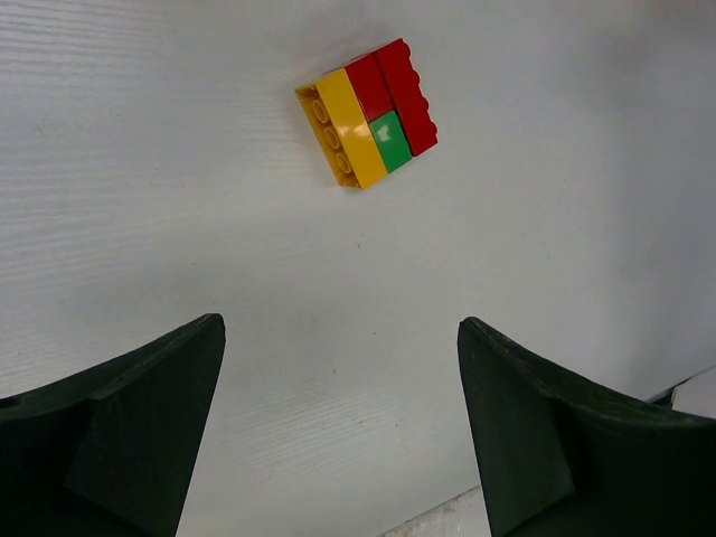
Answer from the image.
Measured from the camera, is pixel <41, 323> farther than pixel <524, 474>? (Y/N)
Y
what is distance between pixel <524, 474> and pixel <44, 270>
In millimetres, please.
The distance is about 230 mm.
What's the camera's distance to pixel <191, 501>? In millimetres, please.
I'd say 283 mm.
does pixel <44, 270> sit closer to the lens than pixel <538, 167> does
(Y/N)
Y
